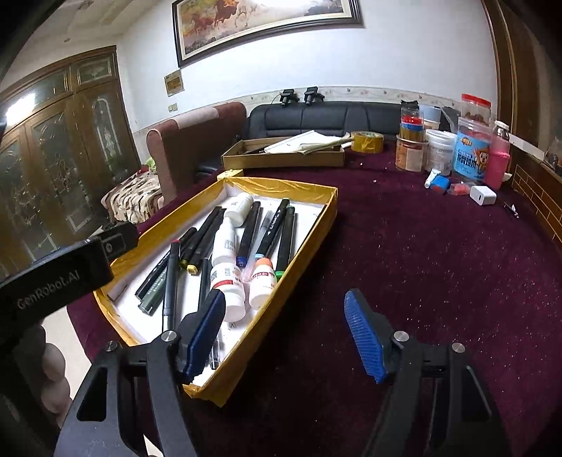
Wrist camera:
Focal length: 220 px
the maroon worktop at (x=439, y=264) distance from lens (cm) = 22.1
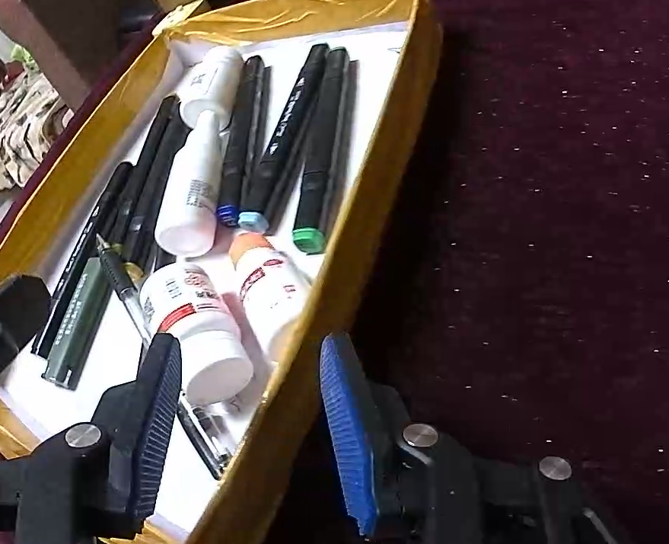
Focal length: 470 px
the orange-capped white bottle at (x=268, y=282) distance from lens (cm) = 17.1
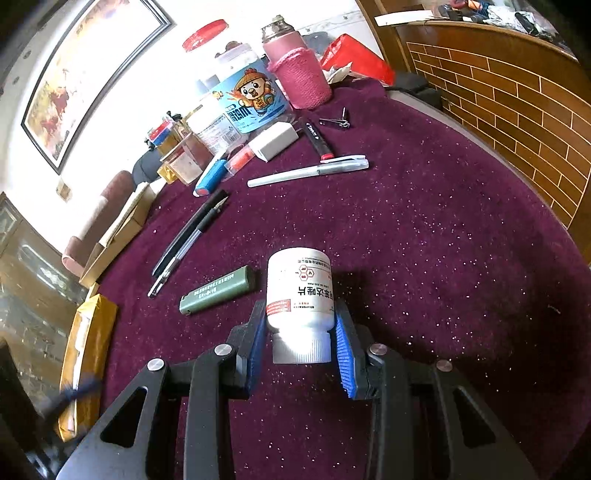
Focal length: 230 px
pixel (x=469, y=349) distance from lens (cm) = 7.7
